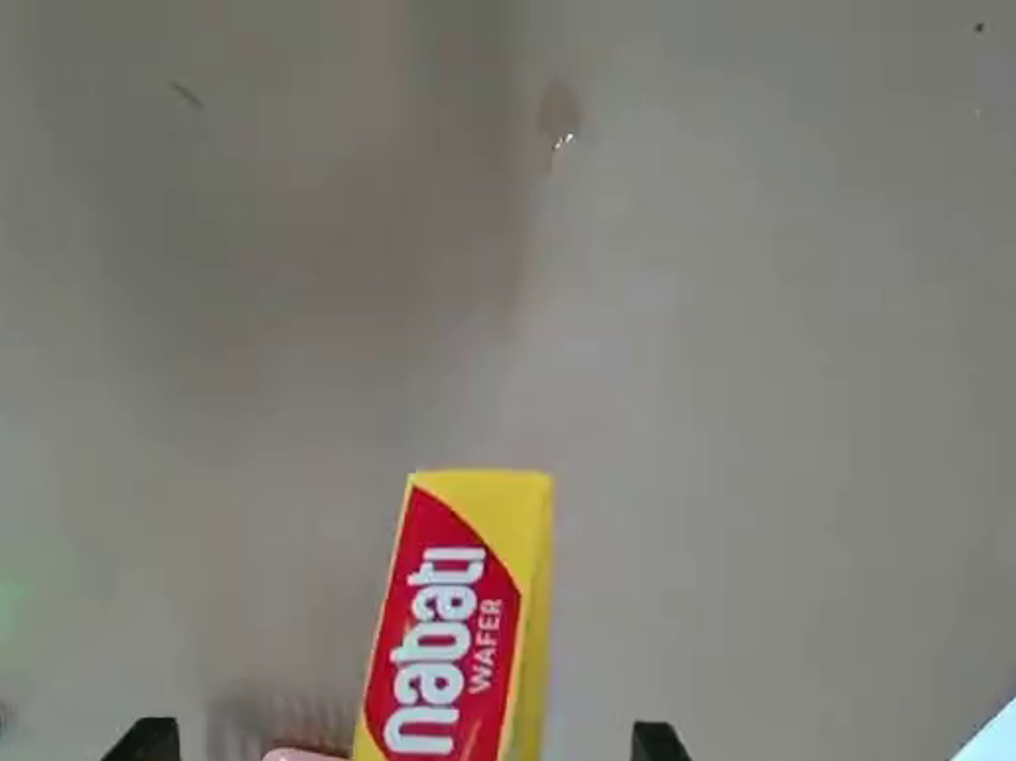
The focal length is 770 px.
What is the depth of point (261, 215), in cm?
45.2
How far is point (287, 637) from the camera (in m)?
0.688
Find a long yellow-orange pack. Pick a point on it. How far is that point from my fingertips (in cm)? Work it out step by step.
Where the fingertips would meet: at (410, 732), depth ≈ 15.6 cm
Long yellow-orange pack: at (450, 730), depth ≈ 18.8 cm
Forward = object depth − fingertip depth = 18.8 − 15.6 = 3.2 cm
Right of the fingertips ≈ 0.8 cm
Down from the fingertips ≈ 1.0 cm
Distance = √(forward² + right² + down²) = √(3.2² + 0.8² + 1.0²) = 3.4 cm
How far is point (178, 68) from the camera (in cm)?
40.7
